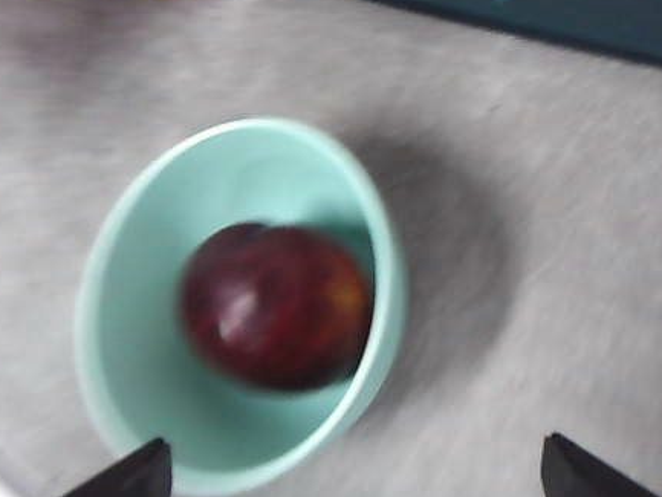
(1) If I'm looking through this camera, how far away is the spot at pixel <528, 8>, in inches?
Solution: 10.1 in
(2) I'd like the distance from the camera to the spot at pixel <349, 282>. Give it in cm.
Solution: 23.3 cm
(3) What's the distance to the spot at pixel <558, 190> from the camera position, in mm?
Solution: 237 mm
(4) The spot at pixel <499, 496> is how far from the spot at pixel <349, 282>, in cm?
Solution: 8.6 cm
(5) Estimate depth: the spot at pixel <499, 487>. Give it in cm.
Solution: 22.1 cm
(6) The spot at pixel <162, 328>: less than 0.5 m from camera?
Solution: yes
